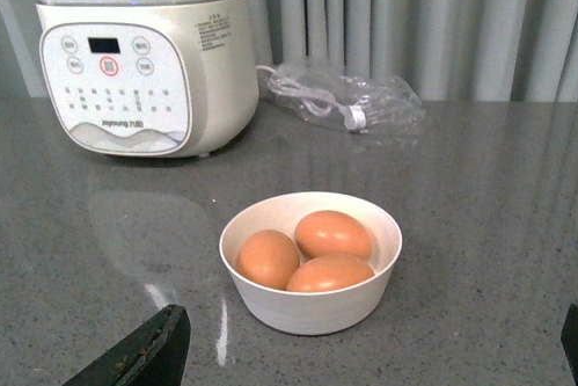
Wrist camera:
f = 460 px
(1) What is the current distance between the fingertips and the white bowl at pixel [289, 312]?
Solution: approx. 17.2 centimetres
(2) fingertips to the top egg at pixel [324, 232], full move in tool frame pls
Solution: left 1.2 centimetres, then down 10.3 centimetres, then forward 19.8 centimetres
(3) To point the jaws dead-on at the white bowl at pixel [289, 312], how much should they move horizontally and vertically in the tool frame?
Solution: left 3.2 centimetres, then down 11.2 centimetres
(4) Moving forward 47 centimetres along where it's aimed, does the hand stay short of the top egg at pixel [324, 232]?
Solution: no
